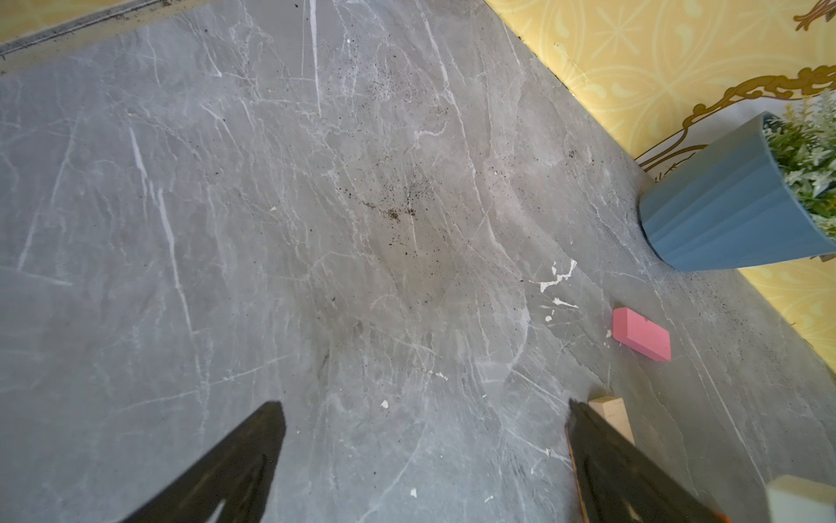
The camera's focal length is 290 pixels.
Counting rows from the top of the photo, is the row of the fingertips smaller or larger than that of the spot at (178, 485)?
Smaller.
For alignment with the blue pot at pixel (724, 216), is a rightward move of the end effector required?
Yes.
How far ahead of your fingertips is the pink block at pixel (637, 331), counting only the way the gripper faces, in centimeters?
15.1 cm.
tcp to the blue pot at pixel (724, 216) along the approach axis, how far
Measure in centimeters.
20.0 cm.
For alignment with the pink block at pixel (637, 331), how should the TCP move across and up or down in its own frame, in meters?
Right: 0.204 m, down: 0.098 m.
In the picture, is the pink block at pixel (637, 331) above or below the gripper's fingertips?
Above.
